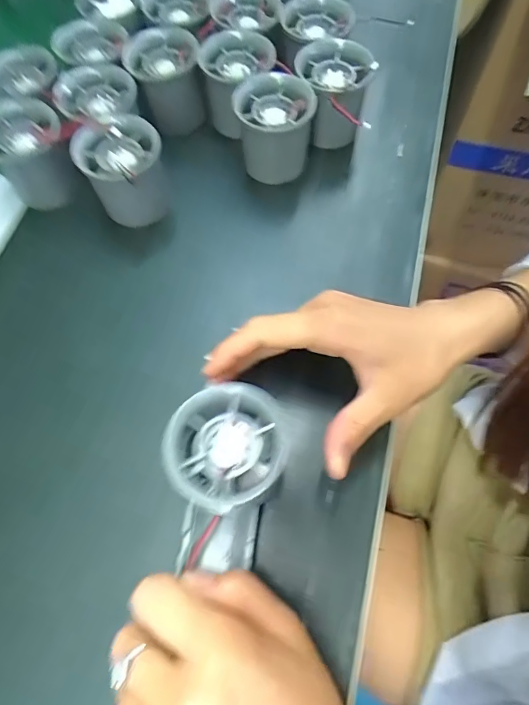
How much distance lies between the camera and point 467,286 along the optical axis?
69.1 cm

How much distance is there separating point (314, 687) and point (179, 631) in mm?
57

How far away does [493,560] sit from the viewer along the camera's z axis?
1.078ft

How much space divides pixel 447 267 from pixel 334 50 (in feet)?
1.454

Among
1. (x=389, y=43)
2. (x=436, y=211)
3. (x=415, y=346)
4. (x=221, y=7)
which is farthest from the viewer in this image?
(x=436, y=211)

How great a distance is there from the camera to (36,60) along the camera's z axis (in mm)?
325

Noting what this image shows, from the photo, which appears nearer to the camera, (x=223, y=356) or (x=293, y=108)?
(x=223, y=356)

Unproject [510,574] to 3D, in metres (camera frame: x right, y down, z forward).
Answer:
(0.179, 0.161, 0.311)

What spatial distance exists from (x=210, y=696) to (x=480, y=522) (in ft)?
0.987

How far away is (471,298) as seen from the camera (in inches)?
10.55

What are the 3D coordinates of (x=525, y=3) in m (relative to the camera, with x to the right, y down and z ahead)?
(0.206, -0.276, 0.338)

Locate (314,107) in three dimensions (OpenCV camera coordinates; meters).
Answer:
(0.035, -0.169, 0.294)

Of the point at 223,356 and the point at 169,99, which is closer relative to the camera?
the point at 223,356

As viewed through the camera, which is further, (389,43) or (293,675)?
(389,43)

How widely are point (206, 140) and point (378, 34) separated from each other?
18.0cm

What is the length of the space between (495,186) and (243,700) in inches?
22.52

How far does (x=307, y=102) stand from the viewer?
0.296m

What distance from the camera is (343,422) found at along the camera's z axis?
20.3 cm

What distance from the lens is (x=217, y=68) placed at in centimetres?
31.8

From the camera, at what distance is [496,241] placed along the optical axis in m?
0.616

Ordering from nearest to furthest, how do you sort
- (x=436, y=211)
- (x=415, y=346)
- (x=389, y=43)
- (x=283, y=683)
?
(x=283, y=683), (x=415, y=346), (x=389, y=43), (x=436, y=211)

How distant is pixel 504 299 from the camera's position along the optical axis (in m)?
0.264

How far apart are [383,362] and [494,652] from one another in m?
0.248
